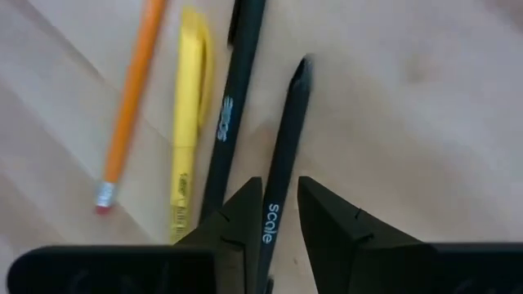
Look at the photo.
To avoid the pink eraser at pixel [103, 209], the gripper should sidestep right.
Direction to move the gripper sideways, toward the yellow capped pen at pixel [189, 147]: left.
The way the pink eraser at pixel [103, 209] must go, vertically in the frame, to land at the yellow capped pen at pixel [189, 147] is up.
